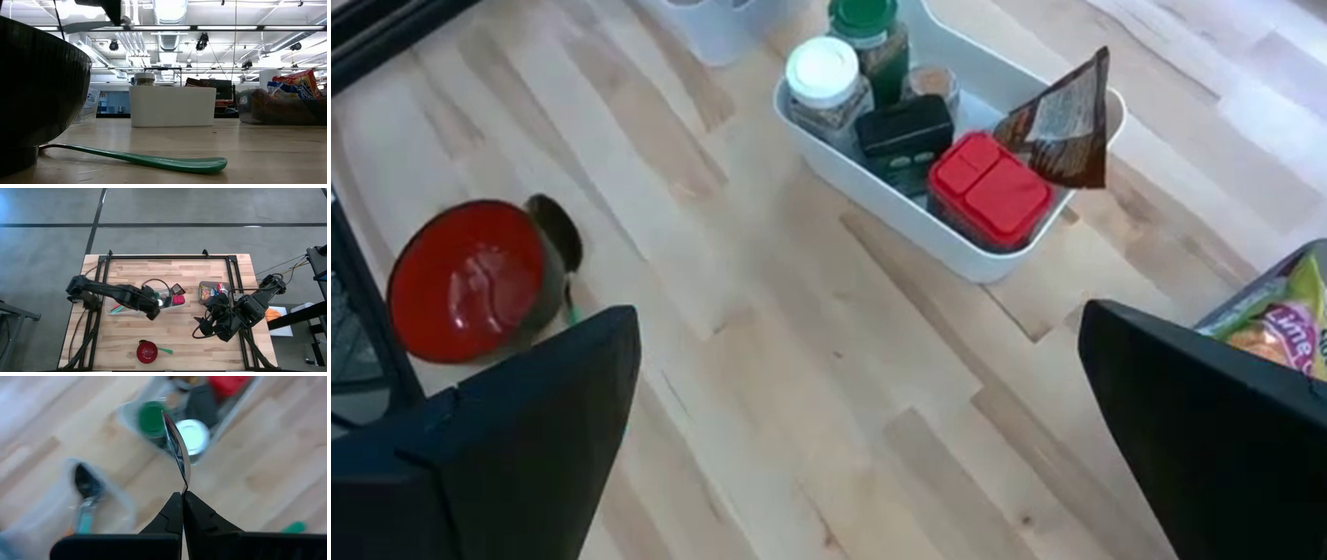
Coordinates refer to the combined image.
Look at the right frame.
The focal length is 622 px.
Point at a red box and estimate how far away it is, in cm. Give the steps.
Position in the image: (990, 195)
Endpoints: (944, 153), (1033, 228)
Apparent size = sqrt((1033 - 944)^2 + (228 - 153)^2) = 116 px
Physical size ≈ 6.7 cm
Distance = focal length * physical size / apparent size = 622 * 6.7 / 116 = 35.9 cm
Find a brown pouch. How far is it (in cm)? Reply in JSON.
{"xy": [1062, 120], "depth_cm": 37.5}
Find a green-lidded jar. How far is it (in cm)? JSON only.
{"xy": [863, 12], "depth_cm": 38.7}
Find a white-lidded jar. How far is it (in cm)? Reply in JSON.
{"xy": [821, 75], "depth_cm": 37.3}
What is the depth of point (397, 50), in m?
0.58
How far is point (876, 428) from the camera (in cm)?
40.0
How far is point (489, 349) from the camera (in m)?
0.39
